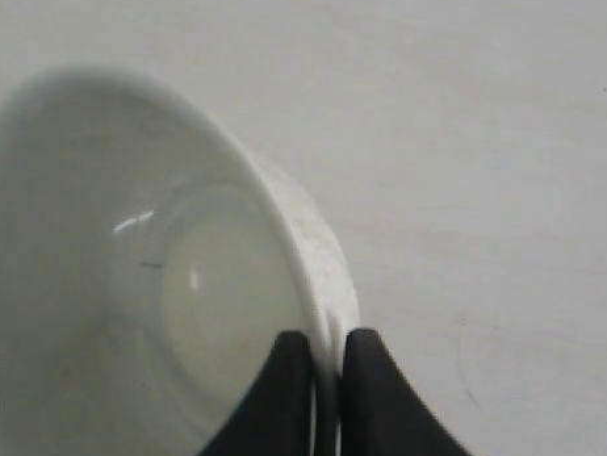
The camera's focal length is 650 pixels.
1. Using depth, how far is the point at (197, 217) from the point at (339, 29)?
That's roughly 95 millimetres.
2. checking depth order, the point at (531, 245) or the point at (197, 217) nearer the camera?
That would be the point at (197, 217).
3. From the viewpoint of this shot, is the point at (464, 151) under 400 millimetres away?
yes
